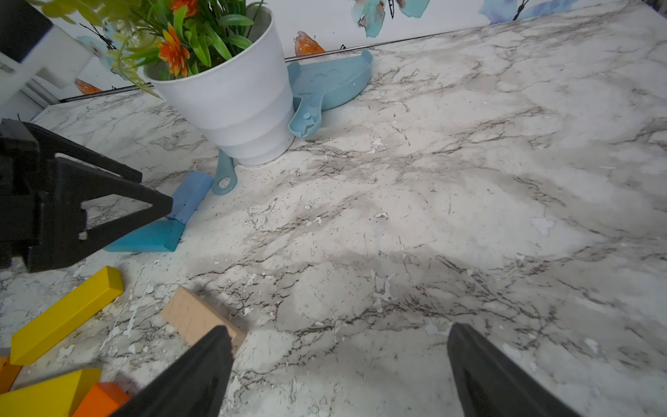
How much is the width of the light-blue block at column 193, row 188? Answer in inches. approx. 1.2 inches
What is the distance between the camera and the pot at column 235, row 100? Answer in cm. approx. 20.7 centimeters
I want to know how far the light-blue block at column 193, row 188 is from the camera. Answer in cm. approx. 26.8 centimeters
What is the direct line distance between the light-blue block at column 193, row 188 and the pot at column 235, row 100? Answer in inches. approx. 4.7 inches
